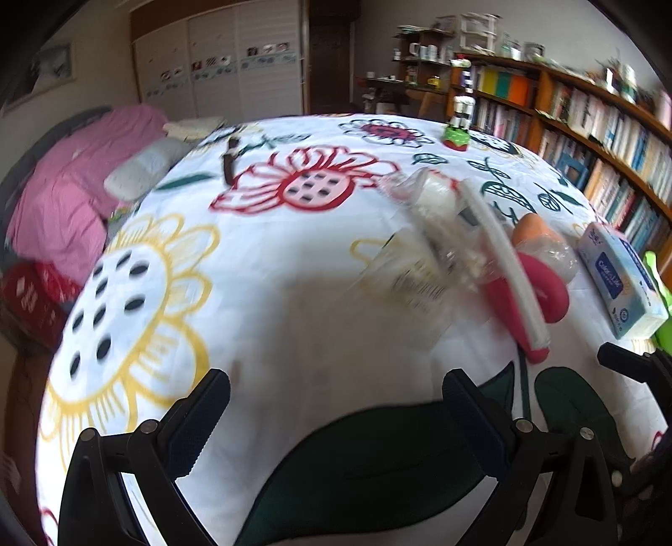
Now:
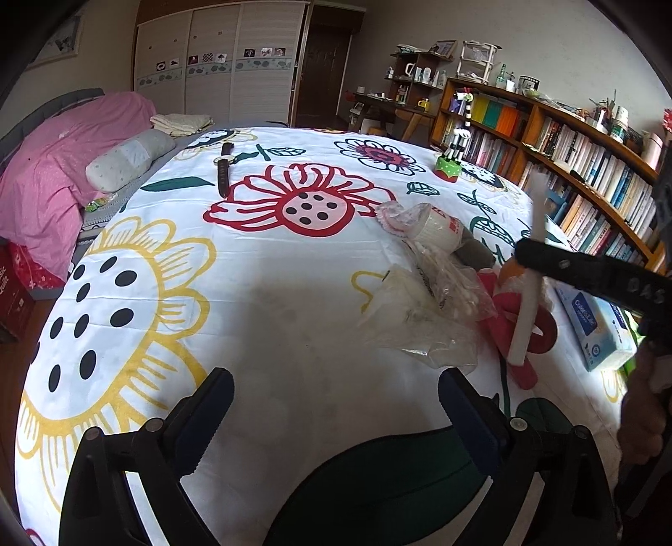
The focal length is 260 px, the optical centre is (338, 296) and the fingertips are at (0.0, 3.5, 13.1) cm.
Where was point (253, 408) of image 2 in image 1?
[246, 376]
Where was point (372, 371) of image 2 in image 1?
[368, 337]
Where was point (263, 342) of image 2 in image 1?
[260, 312]
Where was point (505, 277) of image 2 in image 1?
[518, 238]
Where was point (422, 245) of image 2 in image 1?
[425, 209]
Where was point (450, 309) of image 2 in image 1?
[458, 273]
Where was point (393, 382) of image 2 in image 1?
[391, 349]
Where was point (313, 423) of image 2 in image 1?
[304, 389]
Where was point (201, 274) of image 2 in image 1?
[206, 256]
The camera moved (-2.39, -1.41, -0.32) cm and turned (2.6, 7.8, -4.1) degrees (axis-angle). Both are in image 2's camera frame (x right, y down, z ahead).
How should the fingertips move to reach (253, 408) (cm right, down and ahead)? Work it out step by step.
Match in image 1: (246, 376)
Lens distortion: significant, but it mostly cancels in the depth
Corrected for the turn = (246, 376) rotated by (-2.6, -7.8, 4.1) degrees = (196, 386)
Shift in x = 196 - 253 = -57 px
Pixels from centre = 196 - 338 = -142 px
Depth = (focal length * move right - pixels from centre * move ahead) / shift = (260 * (-2.39) - (-142) * (-0.32)) / (-57) = (-621.4 - 45.44) / (-57) = -666.84 / (-57) = 11.7 cm
Right of the camera ≈ -4.3 cm
Down from the camera ≈ 5.7 cm
From the fingertips = (right, down, depth) - fingertips = (-4.3, 5.7, 11.7) - (0.0, 3.5, 13.1) = (-4.3, 2.2, -1.4) cm
Between the fingers? no
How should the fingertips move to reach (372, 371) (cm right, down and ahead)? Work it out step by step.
Match in image 1: (368, 337)
Lens distortion: small
Corrected for the turn = (368, 337) rotated by (-2.6, -7.8, 4.1) degrees = (329, 350)
Shift in x = 329 - 372 = -43 px
Pixels from centre = 329 - 338 = -9 px
Depth = (focal length * move right - pixels from centre * move ahead) / shift = (260 * (-2.39) - (-9) * (-0.32)) / (-43) = (-621.4 - 2.88) / (-43) = -624.28 / (-43) = 14.5 cm
Right of the camera ≈ 2.0 cm
Down from the camera ≈ 4.3 cm
From the fingertips = (right, down, depth) - fingertips = (2.0, 4.3, 14.5) - (0.0, 3.5, 13.1) = (2.0, 0.8, 1.4) cm
Between the fingers? maybe
